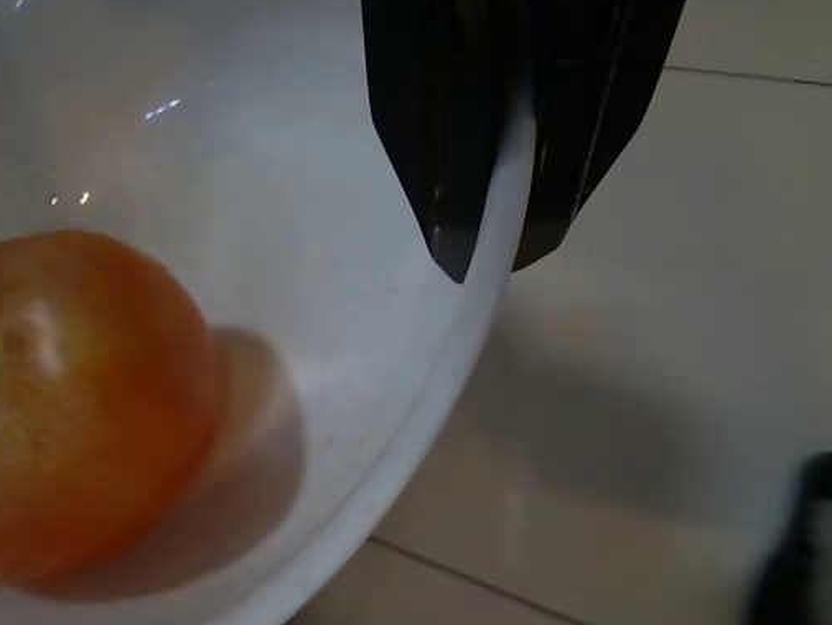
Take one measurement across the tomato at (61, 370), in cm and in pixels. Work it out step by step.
Physical size ≈ 6.4 cm
Edges: (61, 231), (61, 578)
Size in the image = 578 - 231 = 347 px
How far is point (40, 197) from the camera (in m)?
0.170
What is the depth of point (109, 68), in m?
0.165
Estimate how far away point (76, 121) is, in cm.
16.9
